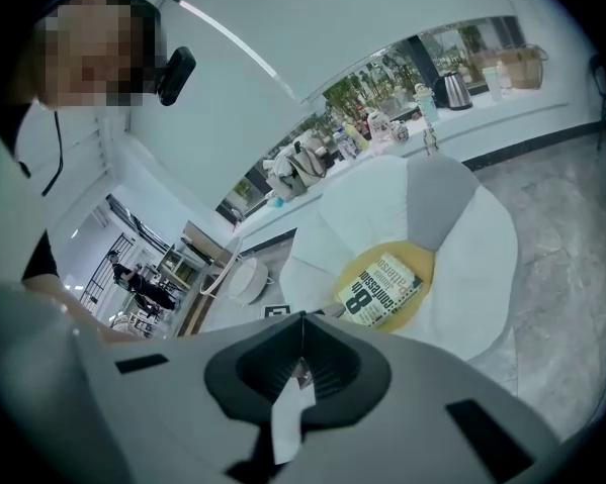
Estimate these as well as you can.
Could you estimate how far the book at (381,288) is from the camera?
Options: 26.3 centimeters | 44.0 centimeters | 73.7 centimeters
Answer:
44.0 centimeters
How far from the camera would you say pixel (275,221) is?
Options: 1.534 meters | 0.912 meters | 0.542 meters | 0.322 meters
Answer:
1.534 meters
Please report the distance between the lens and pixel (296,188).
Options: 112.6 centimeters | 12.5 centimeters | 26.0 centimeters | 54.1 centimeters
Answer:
112.6 centimeters
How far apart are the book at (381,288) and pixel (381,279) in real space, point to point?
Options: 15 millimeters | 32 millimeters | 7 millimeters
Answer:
32 millimeters
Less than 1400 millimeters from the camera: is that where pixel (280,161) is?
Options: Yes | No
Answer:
Yes
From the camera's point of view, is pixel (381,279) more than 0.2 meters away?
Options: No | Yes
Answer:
Yes
